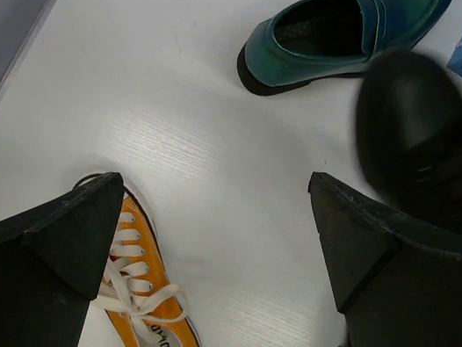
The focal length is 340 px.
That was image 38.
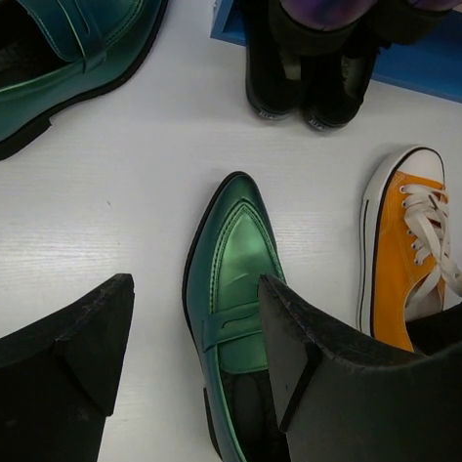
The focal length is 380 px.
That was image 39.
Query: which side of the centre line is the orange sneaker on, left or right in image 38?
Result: left
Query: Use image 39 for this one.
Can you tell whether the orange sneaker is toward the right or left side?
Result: right
